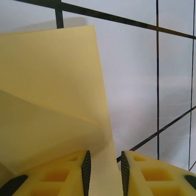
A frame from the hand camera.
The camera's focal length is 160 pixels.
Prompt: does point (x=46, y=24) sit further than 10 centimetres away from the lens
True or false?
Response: False.

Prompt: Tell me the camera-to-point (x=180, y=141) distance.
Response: Approximately 20.7 centimetres.

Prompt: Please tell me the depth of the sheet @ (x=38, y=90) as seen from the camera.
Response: Approximately 7.3 centimetres.

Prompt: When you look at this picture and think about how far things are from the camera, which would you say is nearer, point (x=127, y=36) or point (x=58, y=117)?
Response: Point (x=58, y=117).

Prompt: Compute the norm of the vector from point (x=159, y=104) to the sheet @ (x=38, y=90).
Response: Approximately 12.4 centimetres.

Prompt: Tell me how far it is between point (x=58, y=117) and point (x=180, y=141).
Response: Approximately 18.6 centimetres.

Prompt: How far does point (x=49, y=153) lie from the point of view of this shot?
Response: Approximately 7.9 centimetres.

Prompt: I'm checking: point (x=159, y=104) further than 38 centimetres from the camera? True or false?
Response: False.

